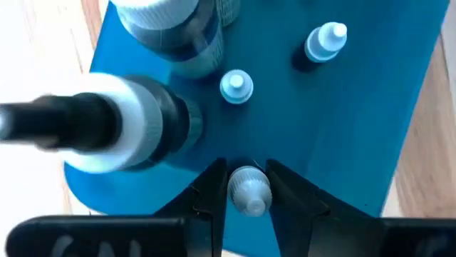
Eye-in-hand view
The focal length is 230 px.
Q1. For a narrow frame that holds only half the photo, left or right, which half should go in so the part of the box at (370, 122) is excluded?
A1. Left.

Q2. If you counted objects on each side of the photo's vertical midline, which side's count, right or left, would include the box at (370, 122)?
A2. Right.

